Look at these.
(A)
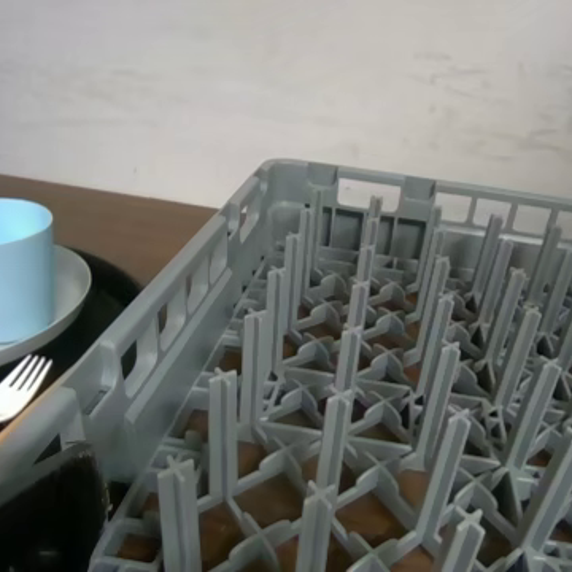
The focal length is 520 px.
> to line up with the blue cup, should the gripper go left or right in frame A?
left
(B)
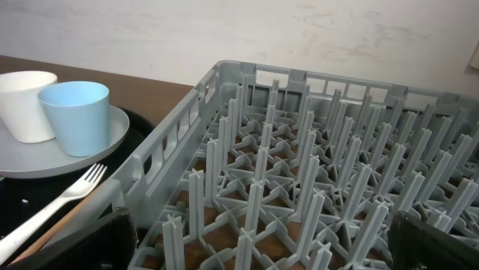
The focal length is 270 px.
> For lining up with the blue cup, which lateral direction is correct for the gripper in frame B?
left
